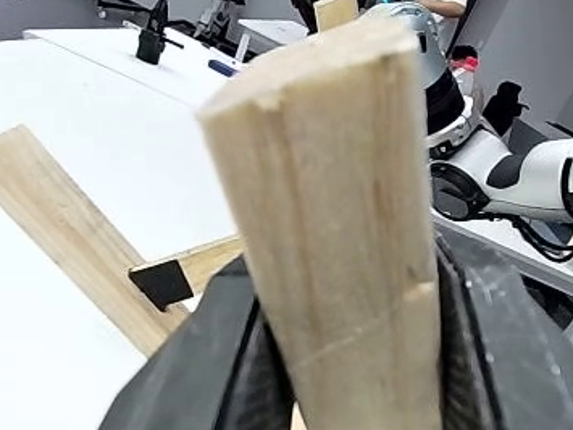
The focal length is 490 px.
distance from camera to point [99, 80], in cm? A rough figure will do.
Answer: 85 cm.
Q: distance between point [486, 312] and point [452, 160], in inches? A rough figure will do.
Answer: 15 in.
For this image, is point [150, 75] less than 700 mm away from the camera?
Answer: No.
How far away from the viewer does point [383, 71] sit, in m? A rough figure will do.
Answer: 0.06 m.
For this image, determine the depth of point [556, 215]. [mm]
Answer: 365 mm.
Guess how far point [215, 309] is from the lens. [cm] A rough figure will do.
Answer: 7 cm.
